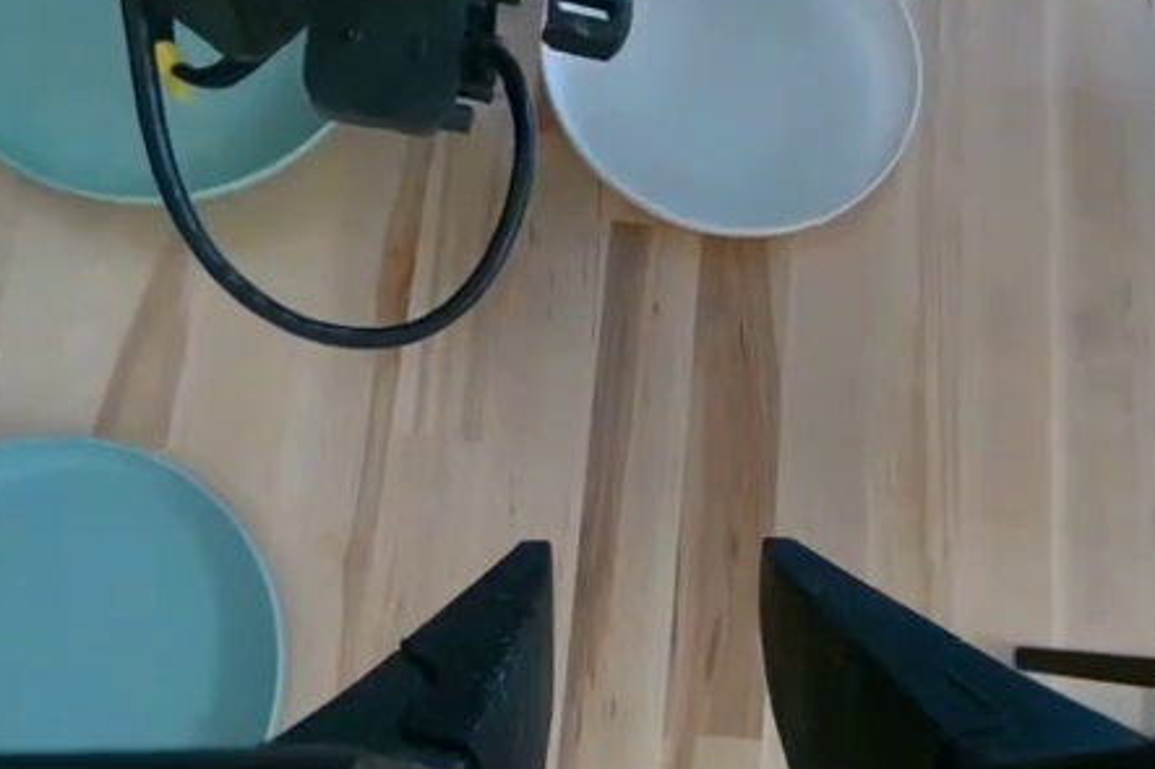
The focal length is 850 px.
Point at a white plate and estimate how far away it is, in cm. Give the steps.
Position in the image: (739, 121)
Edges: (551, 99), (919, 99)
Size in pixels = 919 - 551 = 368 px
Physical size ≈ 18.3 cm
Depth = focal length × physical size / size in pixels = 850 × 18.3 / 368 = 42.3 cm
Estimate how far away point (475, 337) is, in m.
0.387
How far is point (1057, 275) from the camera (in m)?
0.423
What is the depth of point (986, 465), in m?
0.401
